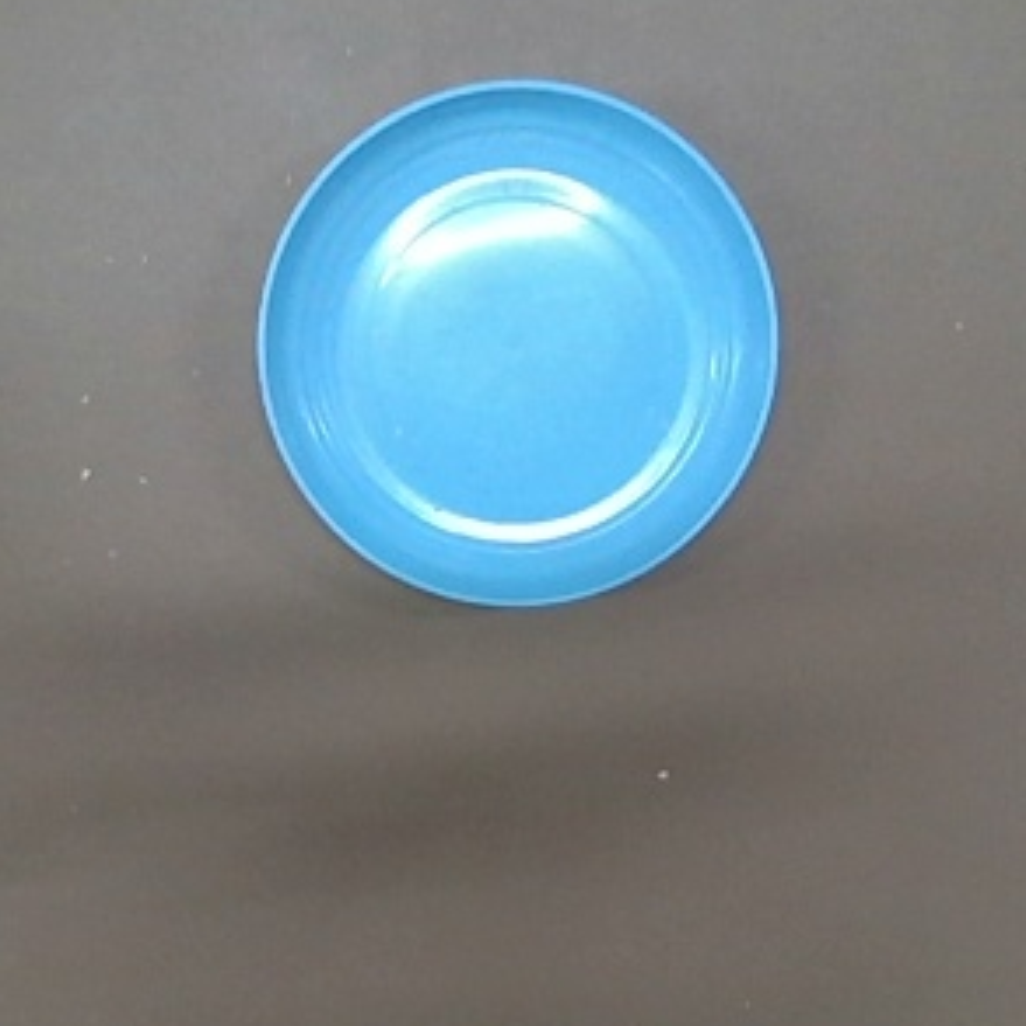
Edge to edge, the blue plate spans 197 mm.
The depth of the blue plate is 528 mm.
